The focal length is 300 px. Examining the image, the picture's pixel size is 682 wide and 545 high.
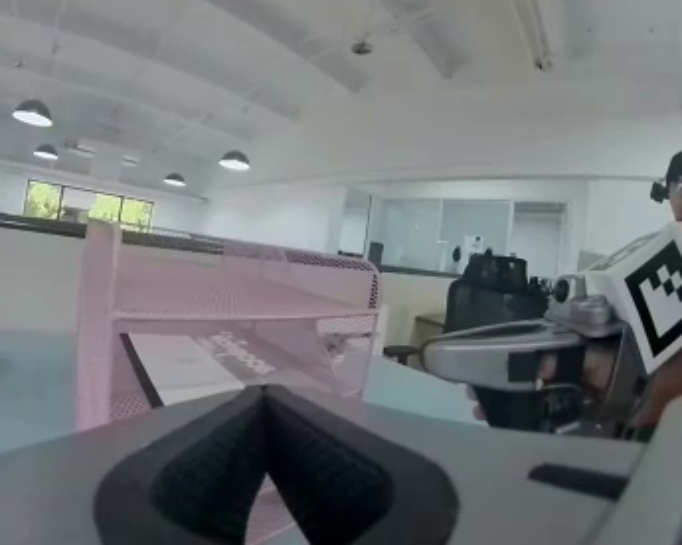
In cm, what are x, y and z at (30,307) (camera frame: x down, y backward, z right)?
(10.2, -42.5, -65.0)

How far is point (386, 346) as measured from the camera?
1653mm

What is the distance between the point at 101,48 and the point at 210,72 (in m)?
1.511

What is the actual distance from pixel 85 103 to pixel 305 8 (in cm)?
367.9

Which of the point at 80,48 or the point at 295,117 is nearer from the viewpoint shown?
the point at 80,48

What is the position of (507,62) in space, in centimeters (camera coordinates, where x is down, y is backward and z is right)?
(-232.3, -293.4, 208.0)

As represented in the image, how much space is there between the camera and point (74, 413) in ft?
0.985

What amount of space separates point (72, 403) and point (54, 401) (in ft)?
0.092

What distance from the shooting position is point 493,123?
10.200 feet

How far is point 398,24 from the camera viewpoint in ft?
8.173

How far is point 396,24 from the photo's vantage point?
98.85 inches

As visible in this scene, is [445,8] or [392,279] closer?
[392,279]

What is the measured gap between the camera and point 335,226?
4.635 m

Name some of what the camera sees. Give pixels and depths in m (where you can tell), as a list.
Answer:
- organizer (214, 299)
- notebook (214, 366): 0.274 m

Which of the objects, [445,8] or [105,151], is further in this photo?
[105,151]

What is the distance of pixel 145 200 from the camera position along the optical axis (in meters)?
4.554

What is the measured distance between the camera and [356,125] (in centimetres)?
400.6

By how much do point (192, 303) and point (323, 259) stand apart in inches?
6.57
